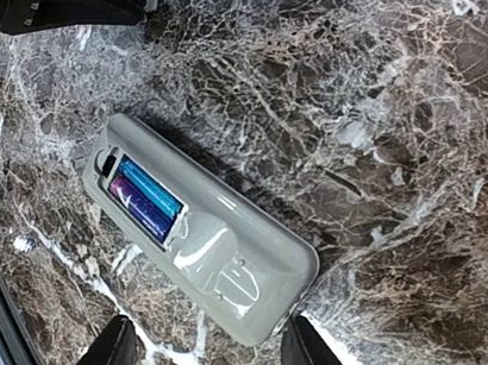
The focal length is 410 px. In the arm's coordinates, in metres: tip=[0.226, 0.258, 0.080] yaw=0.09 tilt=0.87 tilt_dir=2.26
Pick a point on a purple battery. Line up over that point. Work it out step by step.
Purple battery: pixel (123, 192)
Where the gripper would land: (289, 301)
Gap right in the picture ≈ -0.083 m
Gap up in the picture ≈ 0.044 m
Picture right, in the arm's axes = (cos(yaw), sin(yaw)) = (cos(0.09), sin(0.09)) = (0.996, 0.090)
Picture up, in the arm's axes = (-sin(yaw), cos(yaw)) = (-0.090, 0.996)
Move = gap right · picture right + gap up · picture up = -0.083 · (0.996, 0.090) + 0.044 · (-0.090, 0.996) = (-0.087, 0.036) m
Goal = tip + move = (0.226, 0.258) + (-0.087, 0.036) = (0.139, 0.294) m
Length of the move = √((-0.087)² + 0.036²) = 0.094 m
Lined up before moving (within 0.02 m)? 0.094 ≥ 0.02, so no
